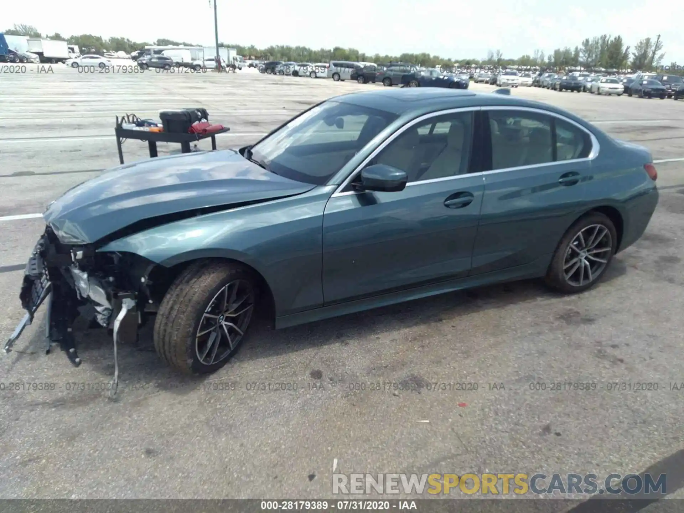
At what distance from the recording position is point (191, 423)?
2828 mm

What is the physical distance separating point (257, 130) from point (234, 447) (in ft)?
37.1

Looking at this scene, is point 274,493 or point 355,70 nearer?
point 274,493

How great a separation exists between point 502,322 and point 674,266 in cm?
250

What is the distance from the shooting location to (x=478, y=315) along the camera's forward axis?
162 inches

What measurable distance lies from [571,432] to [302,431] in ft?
4.93

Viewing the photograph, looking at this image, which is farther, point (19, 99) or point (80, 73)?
point (80, 73)

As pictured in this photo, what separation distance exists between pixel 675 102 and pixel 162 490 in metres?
40.5

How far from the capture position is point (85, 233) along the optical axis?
2928 millimetres

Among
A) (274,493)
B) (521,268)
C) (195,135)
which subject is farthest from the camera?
(195,135)

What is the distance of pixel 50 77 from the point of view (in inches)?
1336

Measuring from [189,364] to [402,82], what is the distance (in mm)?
38552

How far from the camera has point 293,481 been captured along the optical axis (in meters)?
2.48

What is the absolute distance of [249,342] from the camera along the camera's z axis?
11.8ft

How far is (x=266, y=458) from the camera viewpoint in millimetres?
2604

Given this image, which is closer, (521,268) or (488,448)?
(488,448)

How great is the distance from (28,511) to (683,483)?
121 inches

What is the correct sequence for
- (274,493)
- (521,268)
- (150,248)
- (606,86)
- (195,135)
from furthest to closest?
1. (606,86)
2. (195,135)
3. (521,268)
4. (150,248)
5. (274,493)

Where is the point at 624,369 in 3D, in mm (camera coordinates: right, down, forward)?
(1910, 762, 3451)

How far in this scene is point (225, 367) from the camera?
332cm

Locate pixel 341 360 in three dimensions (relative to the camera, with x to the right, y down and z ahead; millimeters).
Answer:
(-4, 696, 3426)

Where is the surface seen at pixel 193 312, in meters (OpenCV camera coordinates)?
(-0.86, 0.32, 2.96)

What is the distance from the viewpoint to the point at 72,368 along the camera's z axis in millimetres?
3234
